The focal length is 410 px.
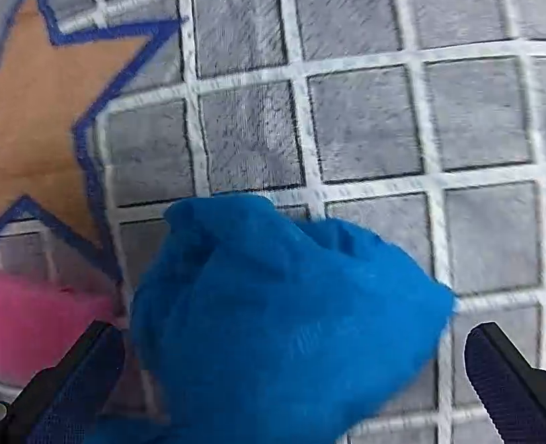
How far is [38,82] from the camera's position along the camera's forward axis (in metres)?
0.16

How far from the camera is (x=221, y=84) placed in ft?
0.45

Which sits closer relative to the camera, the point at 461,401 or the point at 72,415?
the point at 72,415

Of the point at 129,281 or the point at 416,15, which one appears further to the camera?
the point at 129,281

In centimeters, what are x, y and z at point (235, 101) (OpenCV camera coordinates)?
(-1.3, -4.1, 13.8)

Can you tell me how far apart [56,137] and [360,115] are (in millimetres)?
124

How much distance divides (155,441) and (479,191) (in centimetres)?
15.0

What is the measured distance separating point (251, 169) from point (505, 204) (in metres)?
0.09

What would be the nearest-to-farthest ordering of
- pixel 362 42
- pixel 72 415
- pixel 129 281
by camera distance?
pixel 72 415, pixel 362 42, pixel 129 281

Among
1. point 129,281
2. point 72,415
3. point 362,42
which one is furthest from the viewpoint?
point 129,281

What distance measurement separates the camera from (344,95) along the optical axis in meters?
0.13

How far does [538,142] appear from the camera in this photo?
4.54 inches

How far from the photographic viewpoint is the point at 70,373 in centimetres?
8.2

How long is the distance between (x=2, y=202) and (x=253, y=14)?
143 mm

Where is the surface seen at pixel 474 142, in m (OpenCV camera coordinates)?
(0.065, -0.025, 0.121)

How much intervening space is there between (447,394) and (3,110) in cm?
22.7

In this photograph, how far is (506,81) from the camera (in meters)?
0.12

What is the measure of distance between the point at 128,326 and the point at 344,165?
10.4cm

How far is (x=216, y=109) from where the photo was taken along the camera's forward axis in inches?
5.49

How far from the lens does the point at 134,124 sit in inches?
5.80

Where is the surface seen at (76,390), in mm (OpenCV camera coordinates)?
(-46, 39, 83)

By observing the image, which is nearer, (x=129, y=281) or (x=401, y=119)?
(x=401, y=119)

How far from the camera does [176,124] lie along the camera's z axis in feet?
0.47
